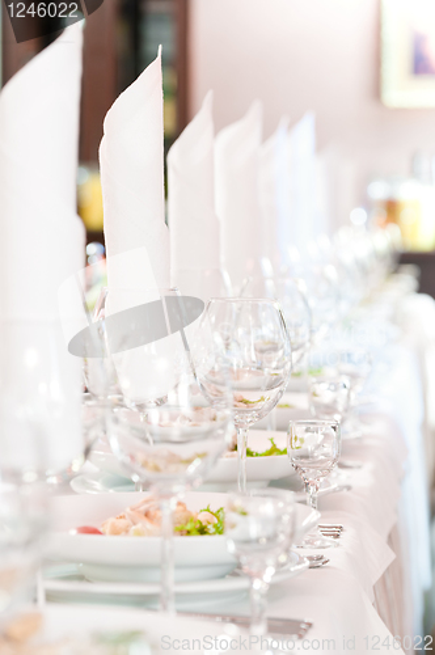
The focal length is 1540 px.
1. Compute the norm of the vector from the salad bowl at (140, 546) to the wine glass at (165, 402). Reply in plain English.
Somewhere around 105 mm.
2. Could a parallel gripper set to 40 mm close around the wine glass at (165, 402)? (yes/no)
no
3. What distance separates the silver knife at (245, 622) from the camera? Reply in plain English.
It's roughly 1048 mm from the lens.
